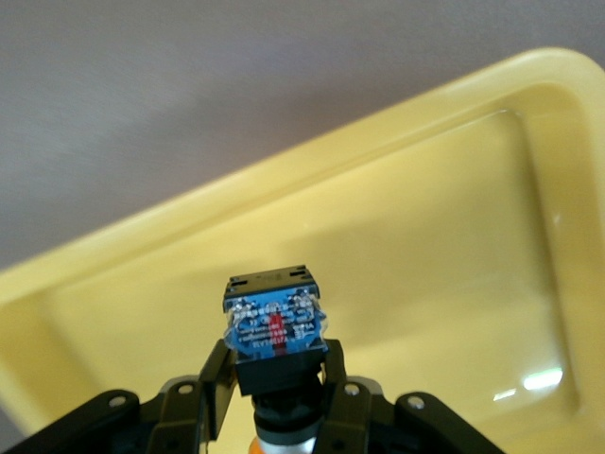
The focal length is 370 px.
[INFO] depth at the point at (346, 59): 18 cm
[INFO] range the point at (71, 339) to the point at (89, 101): 14 cm
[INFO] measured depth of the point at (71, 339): 22 cm
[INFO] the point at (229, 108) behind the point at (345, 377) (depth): 5 cm
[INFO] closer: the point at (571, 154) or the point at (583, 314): the point at (571, 154)
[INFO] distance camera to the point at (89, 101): 18 cm
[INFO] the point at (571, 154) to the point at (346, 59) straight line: 12 cm
